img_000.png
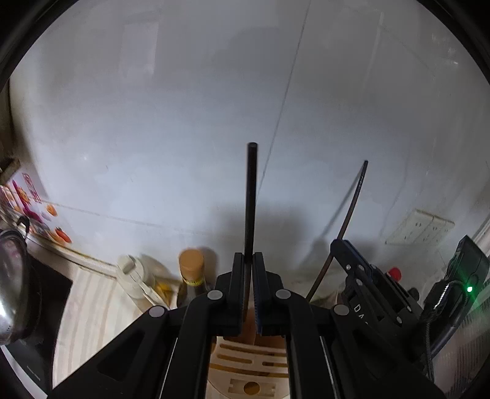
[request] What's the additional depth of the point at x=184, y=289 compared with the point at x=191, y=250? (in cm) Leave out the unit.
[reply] 6.1
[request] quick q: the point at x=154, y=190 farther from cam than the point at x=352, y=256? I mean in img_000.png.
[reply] Yep
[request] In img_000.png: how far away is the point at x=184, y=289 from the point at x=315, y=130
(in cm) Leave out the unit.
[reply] 29.9
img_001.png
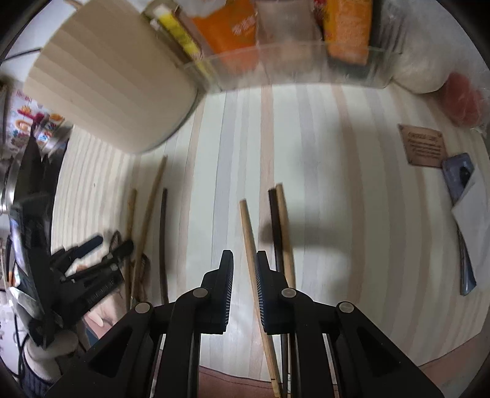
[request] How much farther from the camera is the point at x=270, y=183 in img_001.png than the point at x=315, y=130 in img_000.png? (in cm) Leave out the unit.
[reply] 2.6
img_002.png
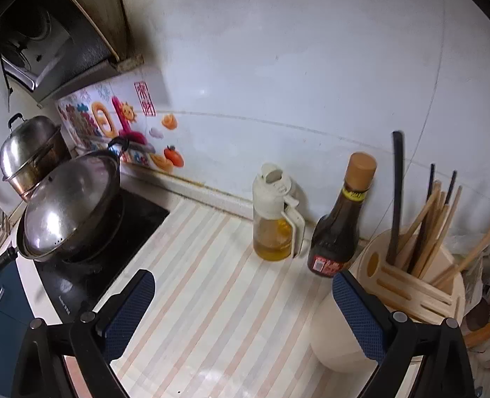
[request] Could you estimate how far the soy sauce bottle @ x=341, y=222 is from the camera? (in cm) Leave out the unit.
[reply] 27.3
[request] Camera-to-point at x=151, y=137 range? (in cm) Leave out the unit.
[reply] 46.3
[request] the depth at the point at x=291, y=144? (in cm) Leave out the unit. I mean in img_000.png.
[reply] 16.6
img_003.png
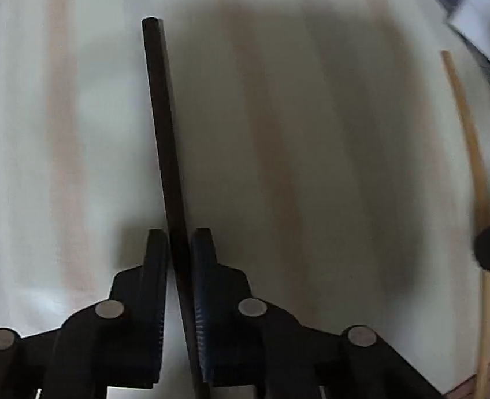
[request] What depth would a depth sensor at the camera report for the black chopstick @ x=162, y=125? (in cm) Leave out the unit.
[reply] 14.2
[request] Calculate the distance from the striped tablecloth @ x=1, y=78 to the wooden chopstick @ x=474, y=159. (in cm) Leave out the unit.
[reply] 25.0
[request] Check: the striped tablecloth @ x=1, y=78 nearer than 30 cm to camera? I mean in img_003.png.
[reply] Yep
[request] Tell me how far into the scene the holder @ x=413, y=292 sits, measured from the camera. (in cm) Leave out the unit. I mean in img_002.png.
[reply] 14.1
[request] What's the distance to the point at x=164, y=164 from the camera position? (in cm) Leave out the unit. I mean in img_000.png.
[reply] 18.1
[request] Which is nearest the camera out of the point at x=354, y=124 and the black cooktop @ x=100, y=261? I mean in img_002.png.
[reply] point at x=354, y=124
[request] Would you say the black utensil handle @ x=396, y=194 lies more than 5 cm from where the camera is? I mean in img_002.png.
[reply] Yep
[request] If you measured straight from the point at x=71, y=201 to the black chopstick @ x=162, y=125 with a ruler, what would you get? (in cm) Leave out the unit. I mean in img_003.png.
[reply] 5.1
